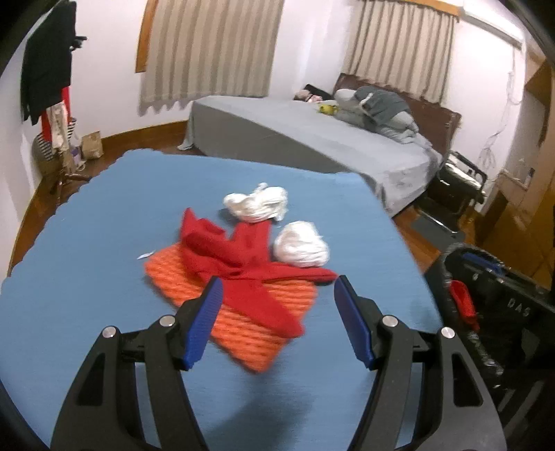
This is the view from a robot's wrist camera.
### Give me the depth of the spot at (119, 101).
4.5 ft.

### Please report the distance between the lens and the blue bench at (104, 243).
0.7 ft.

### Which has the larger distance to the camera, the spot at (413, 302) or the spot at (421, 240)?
The spot at (421, 240).

